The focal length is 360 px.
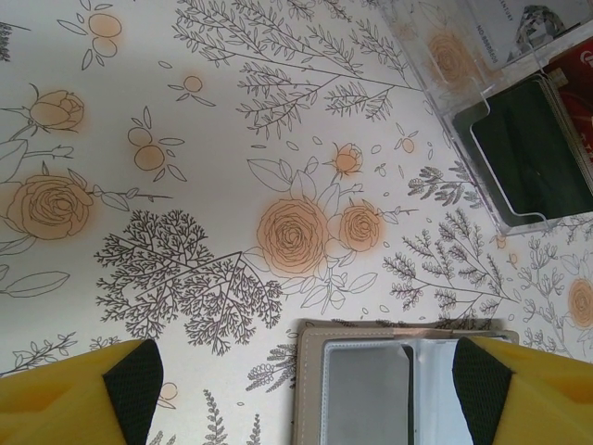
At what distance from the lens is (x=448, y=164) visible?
241 mm

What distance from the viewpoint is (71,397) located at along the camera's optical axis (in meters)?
0.063

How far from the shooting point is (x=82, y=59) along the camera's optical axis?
153mm

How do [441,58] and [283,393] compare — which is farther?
[441,58]

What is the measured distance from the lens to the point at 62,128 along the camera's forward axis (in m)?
0.148

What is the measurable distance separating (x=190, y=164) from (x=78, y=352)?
0.298ft

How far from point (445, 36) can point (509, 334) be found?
8.30 inches

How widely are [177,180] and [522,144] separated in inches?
7.75

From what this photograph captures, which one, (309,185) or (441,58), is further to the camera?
(441,58)

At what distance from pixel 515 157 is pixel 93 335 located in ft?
0.798

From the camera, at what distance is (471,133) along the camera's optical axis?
236mm

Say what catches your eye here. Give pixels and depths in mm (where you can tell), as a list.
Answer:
- card holder (398, 385): 194 mm
- clear box (463, 93)
- black card (533, 153): 212 mm

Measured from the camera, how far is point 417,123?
0.232m

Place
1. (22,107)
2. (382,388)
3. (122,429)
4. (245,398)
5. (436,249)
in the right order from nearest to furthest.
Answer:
1. (122,429)
2. (22,107)
3. (245,398)
4. (382,388)
5. (436,249)

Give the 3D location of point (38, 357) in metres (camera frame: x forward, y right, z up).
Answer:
(0.136, -0.100, -0.051)

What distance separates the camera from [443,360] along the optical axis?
208 mm

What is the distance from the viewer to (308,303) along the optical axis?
187 mm

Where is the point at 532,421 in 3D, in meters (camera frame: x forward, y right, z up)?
(0.063, 0.041, -0.035)
